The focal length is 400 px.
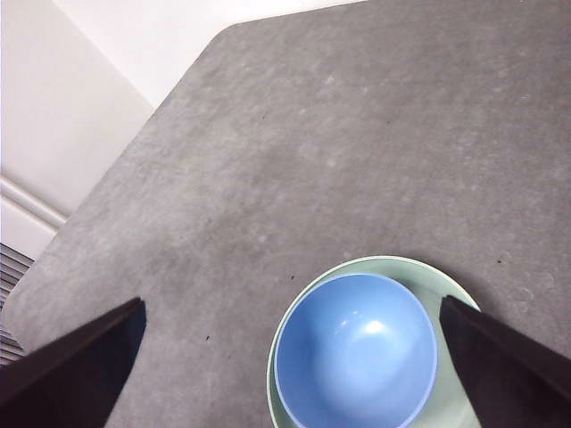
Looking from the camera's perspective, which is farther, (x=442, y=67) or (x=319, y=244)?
(x=442, y=67)

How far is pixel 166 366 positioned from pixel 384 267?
0.916 ft

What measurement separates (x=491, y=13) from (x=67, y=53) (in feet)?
4.129

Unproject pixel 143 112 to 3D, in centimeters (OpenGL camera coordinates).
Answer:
(-56.0, 37.5, -151.2)

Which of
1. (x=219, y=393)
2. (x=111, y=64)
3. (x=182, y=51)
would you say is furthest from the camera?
(x=111, y=64)

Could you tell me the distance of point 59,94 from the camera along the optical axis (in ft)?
4.261

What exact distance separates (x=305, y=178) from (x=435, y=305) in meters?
0.245

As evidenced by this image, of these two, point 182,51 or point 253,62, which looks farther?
point 182,51

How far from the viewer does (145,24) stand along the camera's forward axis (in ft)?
3.693

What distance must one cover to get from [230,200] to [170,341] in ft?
0.694

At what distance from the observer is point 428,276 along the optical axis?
1.230 ft

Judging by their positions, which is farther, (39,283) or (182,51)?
(182,51)

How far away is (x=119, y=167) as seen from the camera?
818mm

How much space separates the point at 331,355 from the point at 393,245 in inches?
5.07

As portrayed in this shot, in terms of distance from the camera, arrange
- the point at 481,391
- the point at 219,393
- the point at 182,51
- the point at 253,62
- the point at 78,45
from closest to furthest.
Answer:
1. the point at 481,391
2. the point at 219,393
3. the point at 253,62
4. the point at 182,51
5. the point at 78,45

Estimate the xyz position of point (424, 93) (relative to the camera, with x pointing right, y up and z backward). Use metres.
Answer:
(0.172, 0.157, -0.528)

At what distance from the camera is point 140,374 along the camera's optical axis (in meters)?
0.483

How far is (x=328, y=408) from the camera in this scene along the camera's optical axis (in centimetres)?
34.2

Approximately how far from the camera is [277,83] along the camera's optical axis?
2.356 feet

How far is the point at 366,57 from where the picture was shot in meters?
0.633

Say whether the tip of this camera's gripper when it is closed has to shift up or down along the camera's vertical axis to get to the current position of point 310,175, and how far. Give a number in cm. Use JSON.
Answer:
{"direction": "up", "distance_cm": 8.1}

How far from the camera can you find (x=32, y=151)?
50.07 inches

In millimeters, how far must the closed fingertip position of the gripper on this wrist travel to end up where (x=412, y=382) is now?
247

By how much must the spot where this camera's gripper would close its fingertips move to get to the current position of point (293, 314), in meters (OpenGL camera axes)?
(-0.001, -0.064, -0.246)

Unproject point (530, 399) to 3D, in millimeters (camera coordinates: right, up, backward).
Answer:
(49, -38, -83)

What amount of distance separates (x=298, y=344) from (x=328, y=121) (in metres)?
0.339

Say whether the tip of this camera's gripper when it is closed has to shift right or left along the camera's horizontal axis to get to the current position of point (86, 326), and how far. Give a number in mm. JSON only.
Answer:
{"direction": "left", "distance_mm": 52}
